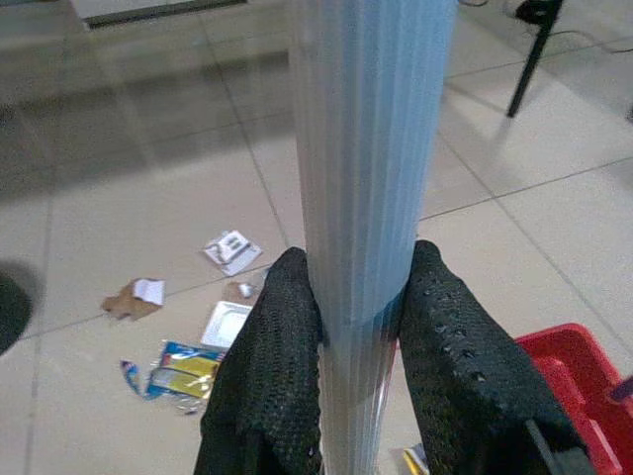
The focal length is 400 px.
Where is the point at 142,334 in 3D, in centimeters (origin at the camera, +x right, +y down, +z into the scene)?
(-35.3, 19.0, 78.7)

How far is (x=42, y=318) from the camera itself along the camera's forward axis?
81.1cm

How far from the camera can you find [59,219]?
95.8 cm

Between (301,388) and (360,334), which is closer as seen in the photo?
(301,388)

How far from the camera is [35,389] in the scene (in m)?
0.729

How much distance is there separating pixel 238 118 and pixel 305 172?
3.972ft

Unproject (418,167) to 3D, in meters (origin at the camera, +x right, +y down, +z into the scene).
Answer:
(0.015, -0.011, 0.061)

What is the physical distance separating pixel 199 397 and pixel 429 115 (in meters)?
0.742

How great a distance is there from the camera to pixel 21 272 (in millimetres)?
873

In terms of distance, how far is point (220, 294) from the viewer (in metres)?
0.840

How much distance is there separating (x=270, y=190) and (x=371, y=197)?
973mm

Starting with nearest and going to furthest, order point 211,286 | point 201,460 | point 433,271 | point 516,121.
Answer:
point 201,460
point 433,271
point 211,286
point 516,121

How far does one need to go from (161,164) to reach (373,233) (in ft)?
3.665

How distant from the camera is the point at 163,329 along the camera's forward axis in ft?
2.604

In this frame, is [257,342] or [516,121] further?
[516,121]

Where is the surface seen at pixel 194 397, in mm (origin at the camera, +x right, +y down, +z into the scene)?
(-223, 278, 699)

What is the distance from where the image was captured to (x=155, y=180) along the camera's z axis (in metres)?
1.036

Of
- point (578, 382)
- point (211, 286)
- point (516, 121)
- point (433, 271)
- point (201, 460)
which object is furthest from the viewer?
point (516, 121)

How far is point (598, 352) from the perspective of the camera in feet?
1.972

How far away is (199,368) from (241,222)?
362 mm

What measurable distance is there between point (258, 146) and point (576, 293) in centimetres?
85.3

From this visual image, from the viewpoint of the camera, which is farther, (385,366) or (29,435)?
(29,435)

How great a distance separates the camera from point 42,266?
881 millimetres
